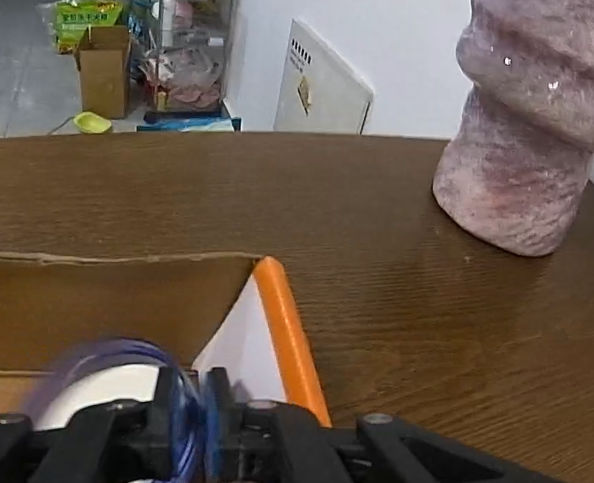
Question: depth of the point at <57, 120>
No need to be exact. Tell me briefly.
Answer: Around 1819 millimetres.

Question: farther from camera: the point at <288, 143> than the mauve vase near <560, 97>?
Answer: Yes.

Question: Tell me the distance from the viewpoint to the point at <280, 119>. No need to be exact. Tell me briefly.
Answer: 1335 millimetres from the camera.

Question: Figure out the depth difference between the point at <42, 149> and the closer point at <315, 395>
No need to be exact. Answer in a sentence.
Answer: My estimate is 187 millimetres.

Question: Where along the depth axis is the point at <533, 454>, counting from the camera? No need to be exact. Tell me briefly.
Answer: About 228 millimetres.

